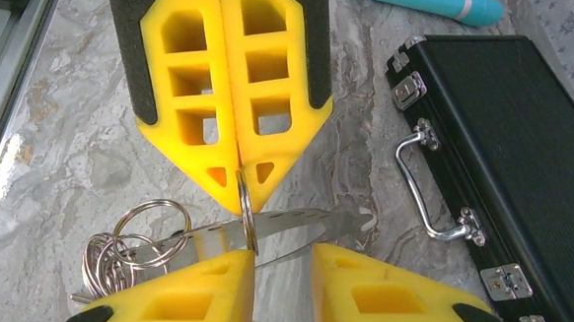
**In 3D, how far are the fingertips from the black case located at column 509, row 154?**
34.1 centimeters

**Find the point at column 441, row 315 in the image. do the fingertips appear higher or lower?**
higher

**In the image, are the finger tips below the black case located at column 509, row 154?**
yes

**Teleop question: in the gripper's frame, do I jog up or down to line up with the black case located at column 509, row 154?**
down

